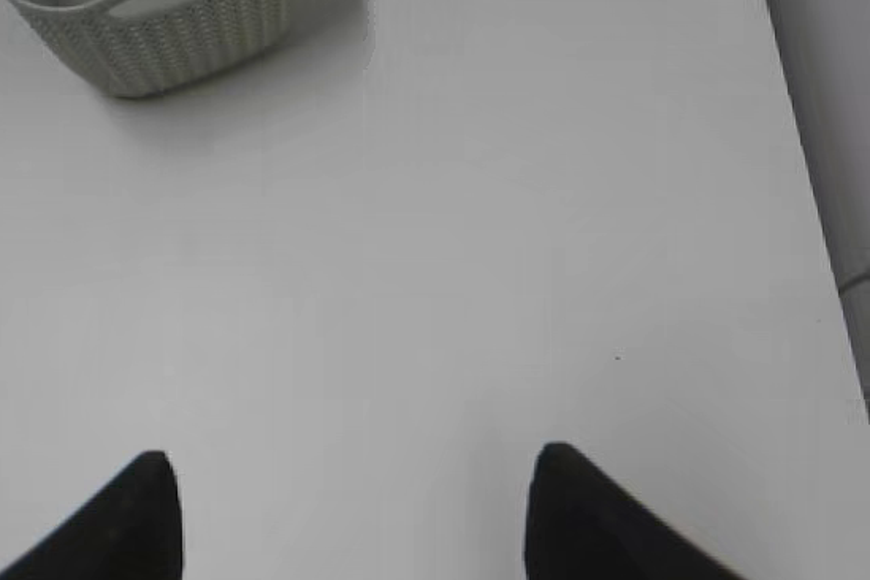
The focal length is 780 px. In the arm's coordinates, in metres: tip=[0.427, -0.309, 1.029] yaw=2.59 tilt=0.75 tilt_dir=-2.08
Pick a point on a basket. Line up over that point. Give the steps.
Basket: at (135, 45)
Where the gripper would land: (373, 570)
Gap right in the picture ≈ -0.104 m
Gap up in the picture ≈ 0.233 m
Picture right, in the arm's axes = (cos(yaw), sin(yaw)) = (cos(2.59), sin(2.59)) = (-0.852, 0.524)
Picture up, in the arm's axes = (-sin(yaw), cos(yaw)) = (-0.524, -0.852)
Move = gap right × picture right + gap up × picture up = -0.104 × (-0.852, 0.524) + 0.233 × (-0.524, -0.852) = (-0.033, -0.253) m
Target = tip + move = (0.427, -0.309) + (-0.033, -0.253) = (0.394, -0.562) m
Distance to move = √((-0.033)² + (-0.253)²) = 0.255 m
Already lined up (within 0.02 m)? 0.255 ≥ 0.02, so no
